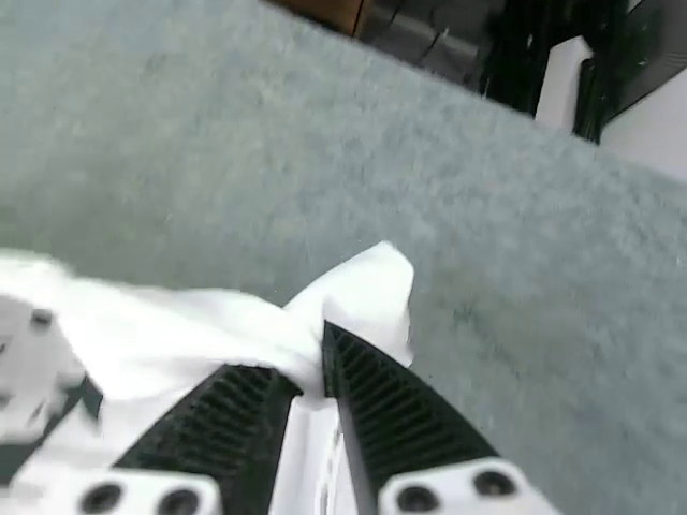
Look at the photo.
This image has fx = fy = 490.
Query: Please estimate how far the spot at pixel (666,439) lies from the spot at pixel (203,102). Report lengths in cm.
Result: 33.0 centimeters
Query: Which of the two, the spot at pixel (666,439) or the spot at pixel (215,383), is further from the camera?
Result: the spot at pixel (666,439)
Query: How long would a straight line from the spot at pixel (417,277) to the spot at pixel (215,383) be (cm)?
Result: 19.3 centimeters
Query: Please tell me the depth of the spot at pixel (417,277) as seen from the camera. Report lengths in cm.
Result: 28.1 centimeters
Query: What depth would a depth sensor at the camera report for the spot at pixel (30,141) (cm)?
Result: 27.4 centimeters
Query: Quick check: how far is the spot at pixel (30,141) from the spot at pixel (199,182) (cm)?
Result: 9.6 centimeters
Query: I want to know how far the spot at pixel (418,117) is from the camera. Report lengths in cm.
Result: 30.5 centimeters
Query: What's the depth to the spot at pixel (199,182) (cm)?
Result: 27.9 centimeters
